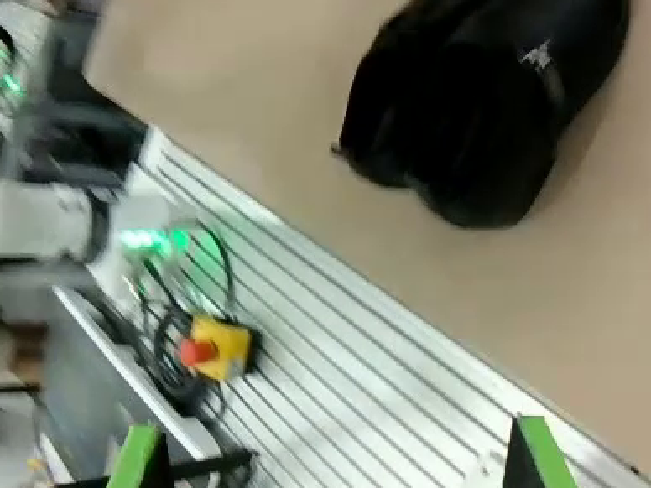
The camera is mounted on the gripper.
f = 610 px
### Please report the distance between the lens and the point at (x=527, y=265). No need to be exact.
Roughly 43 centimeters.

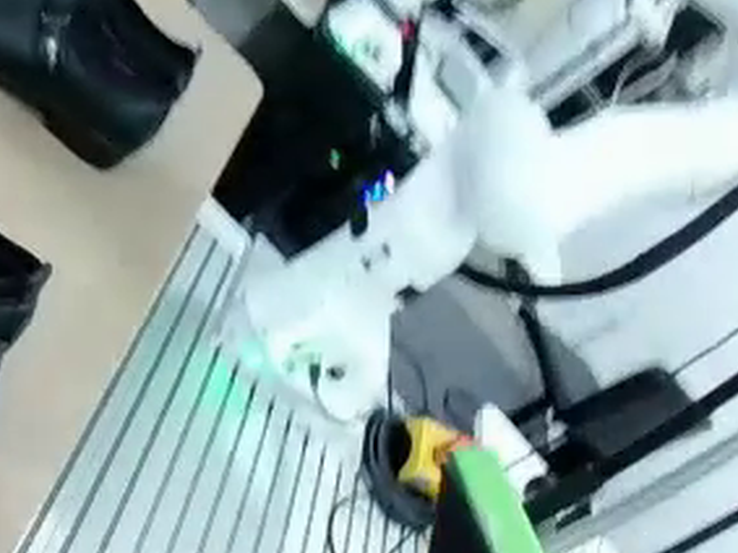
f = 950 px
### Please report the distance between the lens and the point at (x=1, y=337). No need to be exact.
Roughly 45 centimeters.

